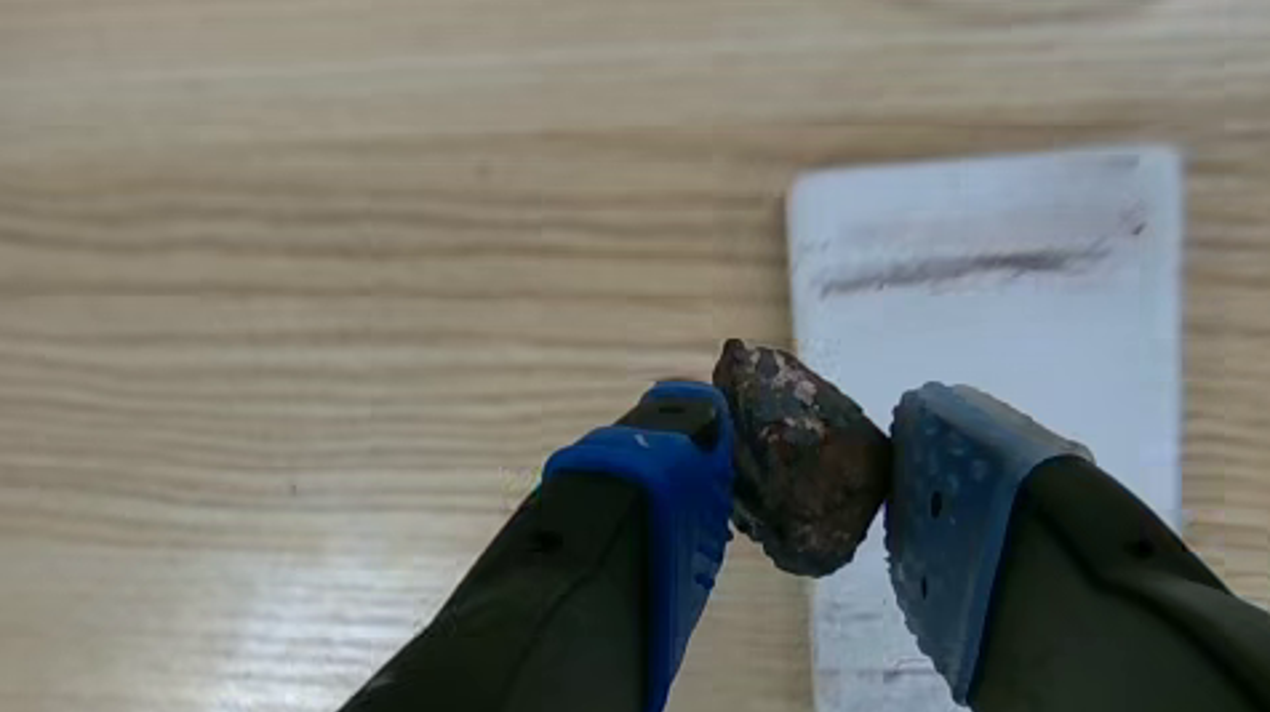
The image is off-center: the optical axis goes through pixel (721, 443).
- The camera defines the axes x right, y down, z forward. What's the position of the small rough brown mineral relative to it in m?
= (0.011, 0.002, 0.131)
